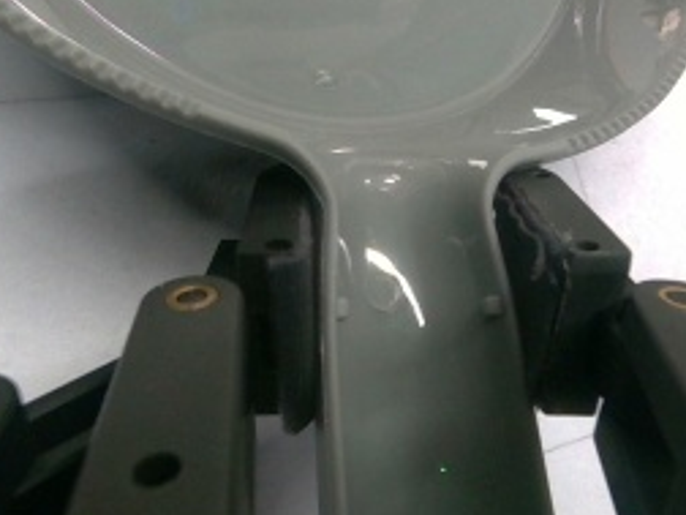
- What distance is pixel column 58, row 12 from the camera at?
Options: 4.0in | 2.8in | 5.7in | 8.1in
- 4.0in
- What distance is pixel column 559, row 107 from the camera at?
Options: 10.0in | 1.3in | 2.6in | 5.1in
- 5.1in
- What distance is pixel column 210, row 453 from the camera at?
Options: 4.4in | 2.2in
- 2.2in
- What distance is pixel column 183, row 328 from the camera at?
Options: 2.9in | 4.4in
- 2.9in
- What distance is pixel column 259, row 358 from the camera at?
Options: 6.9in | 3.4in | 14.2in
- 3.4in
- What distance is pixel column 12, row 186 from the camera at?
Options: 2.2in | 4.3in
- 4.3in
